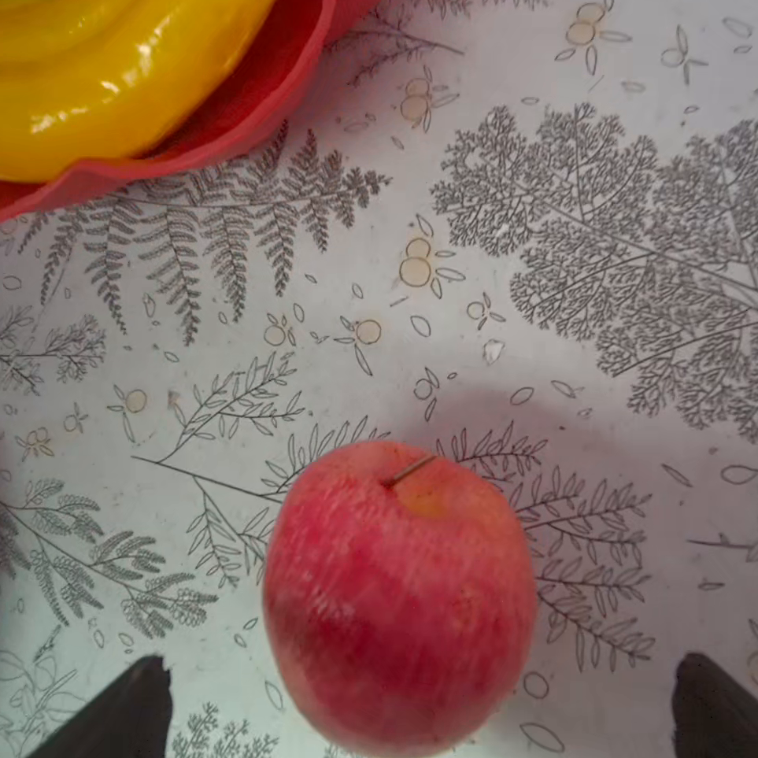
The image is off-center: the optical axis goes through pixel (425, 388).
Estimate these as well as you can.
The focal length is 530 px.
Estimate the offset from the camera to the apple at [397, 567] in cm, expressed along x right, y forward, z up. Answer: -0.5, 10.5, -3.4
